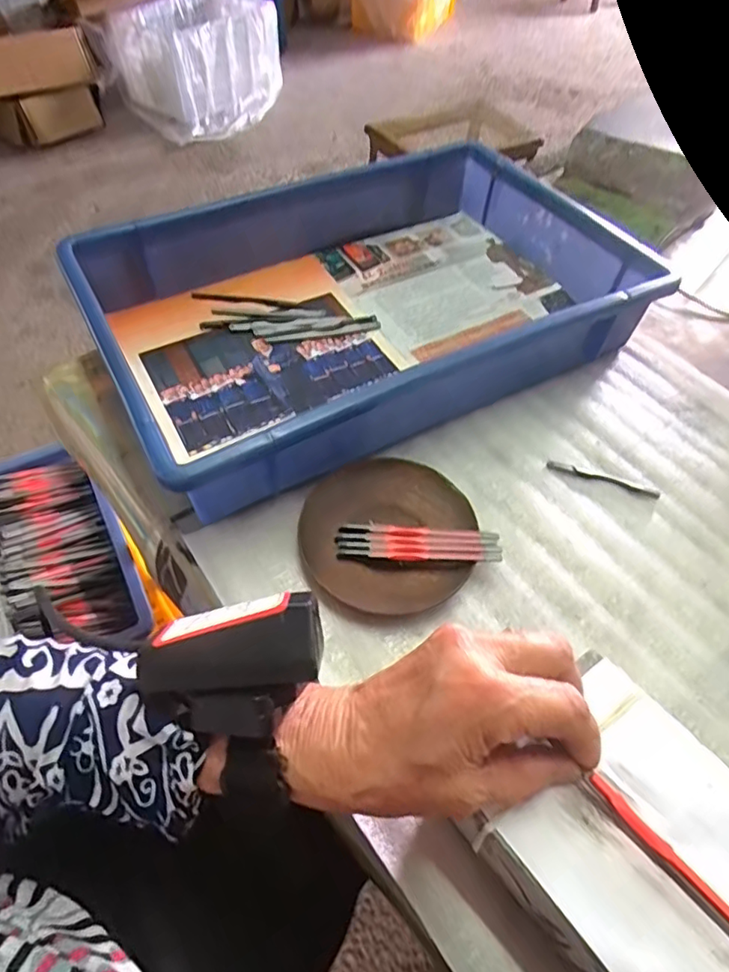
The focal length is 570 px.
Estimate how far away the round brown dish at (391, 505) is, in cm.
38.0
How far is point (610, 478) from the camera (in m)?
0.418
